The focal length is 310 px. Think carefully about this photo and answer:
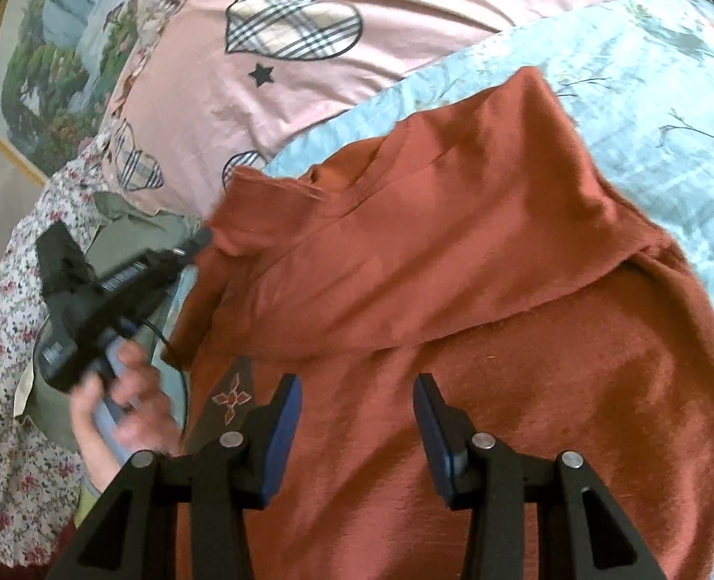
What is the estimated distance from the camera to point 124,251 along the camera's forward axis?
0.567m

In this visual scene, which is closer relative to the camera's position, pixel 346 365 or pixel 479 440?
pixel 479 440

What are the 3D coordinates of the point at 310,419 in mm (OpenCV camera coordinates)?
(-35, 97, 219)

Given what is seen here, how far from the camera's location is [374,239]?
0.892ft

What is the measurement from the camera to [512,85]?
0.194 metres

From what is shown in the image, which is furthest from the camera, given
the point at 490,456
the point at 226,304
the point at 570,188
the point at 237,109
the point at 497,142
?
the point at 237,109

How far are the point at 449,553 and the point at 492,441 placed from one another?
0.298ft

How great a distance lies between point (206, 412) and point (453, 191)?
332 mm

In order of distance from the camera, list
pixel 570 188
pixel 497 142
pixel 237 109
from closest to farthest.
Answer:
pixel 570 188
pixel 497 142
pixel 237 109

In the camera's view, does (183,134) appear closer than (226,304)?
No

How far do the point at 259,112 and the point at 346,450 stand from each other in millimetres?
493

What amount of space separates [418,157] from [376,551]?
311 mm

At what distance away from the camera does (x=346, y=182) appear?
333 millimetres

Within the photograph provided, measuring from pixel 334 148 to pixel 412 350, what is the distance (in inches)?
12.57

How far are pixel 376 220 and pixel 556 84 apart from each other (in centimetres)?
22.3

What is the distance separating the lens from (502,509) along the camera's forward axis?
0.049m

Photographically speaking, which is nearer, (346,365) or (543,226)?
(543,226)

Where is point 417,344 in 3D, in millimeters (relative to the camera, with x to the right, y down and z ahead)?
(39, 35, 196)

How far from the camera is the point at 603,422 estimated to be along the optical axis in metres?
0.092

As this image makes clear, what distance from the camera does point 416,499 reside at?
0.447 feet

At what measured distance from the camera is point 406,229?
0.827 feet

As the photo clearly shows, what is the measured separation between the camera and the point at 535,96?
7.09 inches

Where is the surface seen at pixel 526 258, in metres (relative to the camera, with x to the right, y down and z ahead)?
(0.099, -0.019, 0.163)
